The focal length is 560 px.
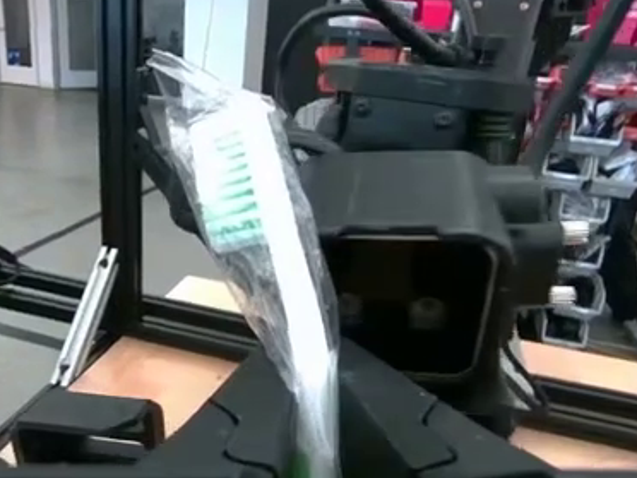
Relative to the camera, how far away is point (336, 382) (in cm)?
8.6

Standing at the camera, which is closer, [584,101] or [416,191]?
[416,191]

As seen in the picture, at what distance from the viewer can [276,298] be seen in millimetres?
91

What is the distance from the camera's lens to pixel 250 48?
469.1 centimetres

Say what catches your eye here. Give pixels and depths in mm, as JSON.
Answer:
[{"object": "green-bristled toothbrush", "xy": [255, 204], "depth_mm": 98}]

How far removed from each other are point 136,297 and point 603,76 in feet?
6.11

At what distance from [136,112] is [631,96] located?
1.88m

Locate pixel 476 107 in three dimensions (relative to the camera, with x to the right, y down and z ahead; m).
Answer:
(0.048, -0.041, 0.179)

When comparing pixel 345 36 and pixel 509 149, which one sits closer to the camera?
pixel 509 149

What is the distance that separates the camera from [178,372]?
564mm

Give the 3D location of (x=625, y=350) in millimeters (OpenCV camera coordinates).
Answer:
(1223, 450, 2363)

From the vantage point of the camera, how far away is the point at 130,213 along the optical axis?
573 mm

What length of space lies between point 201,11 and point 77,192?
2094mm

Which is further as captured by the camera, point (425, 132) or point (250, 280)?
point (425, 132)

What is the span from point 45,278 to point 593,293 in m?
1.99

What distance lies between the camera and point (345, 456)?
8.4cm

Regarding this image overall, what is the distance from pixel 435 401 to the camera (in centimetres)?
7.5

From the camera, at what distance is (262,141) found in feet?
0.34
